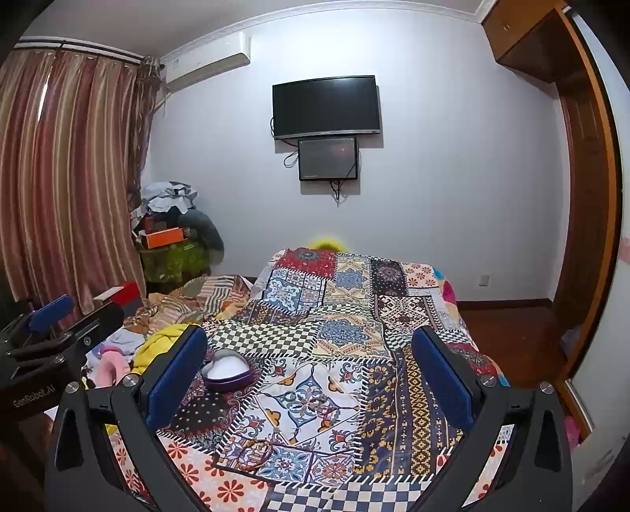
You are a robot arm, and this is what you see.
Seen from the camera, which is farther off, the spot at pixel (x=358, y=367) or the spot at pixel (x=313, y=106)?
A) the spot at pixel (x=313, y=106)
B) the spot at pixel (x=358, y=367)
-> A
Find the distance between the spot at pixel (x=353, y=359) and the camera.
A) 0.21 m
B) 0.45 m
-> B
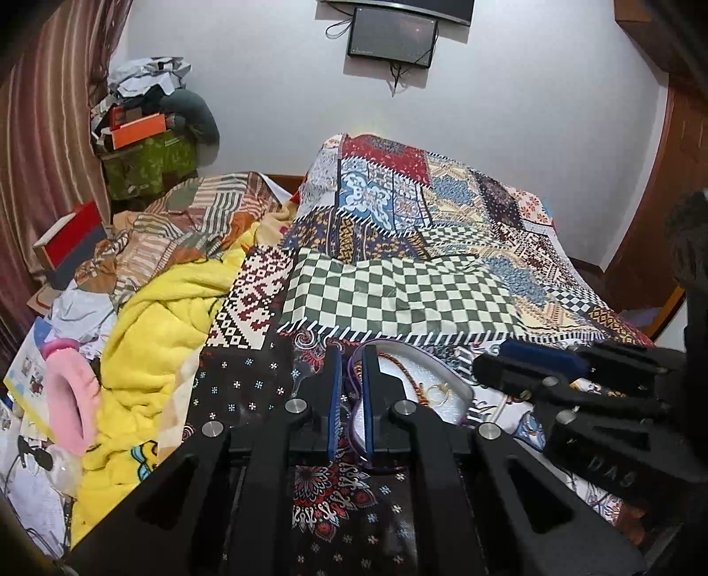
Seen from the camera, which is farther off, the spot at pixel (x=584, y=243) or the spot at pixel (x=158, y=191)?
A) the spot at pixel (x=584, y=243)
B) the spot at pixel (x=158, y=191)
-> A
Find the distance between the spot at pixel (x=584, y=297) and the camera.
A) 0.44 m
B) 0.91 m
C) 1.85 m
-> A
